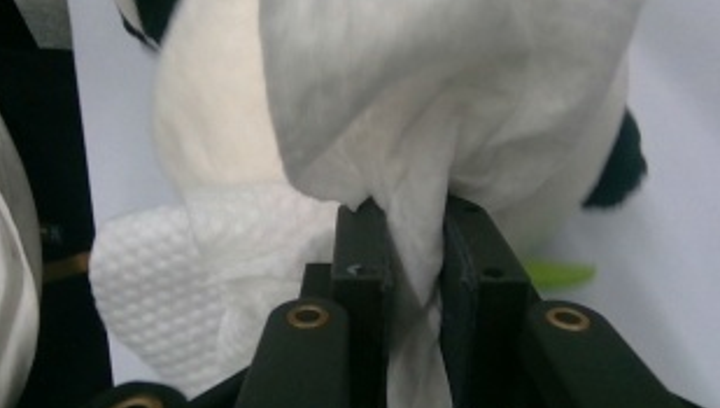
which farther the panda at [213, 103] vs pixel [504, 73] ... the panda at [213, 103]
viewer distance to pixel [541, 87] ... 0.087 metres
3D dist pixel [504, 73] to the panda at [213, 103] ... 0.064 metres
